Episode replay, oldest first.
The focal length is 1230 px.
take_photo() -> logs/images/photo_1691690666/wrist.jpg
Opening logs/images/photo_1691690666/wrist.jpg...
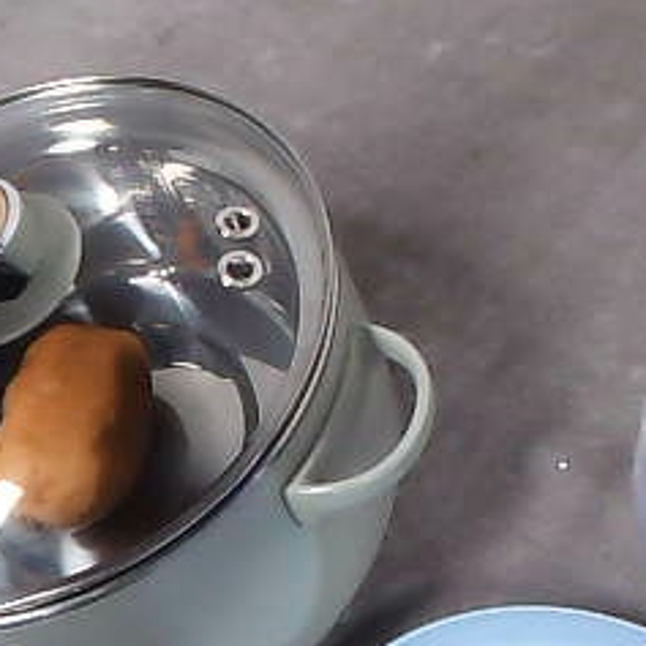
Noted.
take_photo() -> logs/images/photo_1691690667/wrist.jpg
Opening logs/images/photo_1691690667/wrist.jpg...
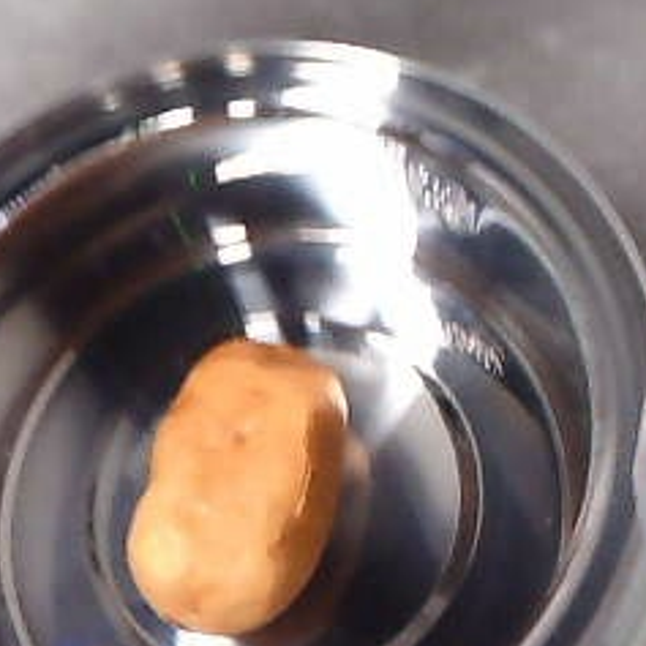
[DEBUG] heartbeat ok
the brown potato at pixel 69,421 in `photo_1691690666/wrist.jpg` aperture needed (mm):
58
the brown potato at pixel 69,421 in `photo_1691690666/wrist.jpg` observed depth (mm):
472
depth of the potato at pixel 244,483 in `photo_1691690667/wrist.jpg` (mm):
354
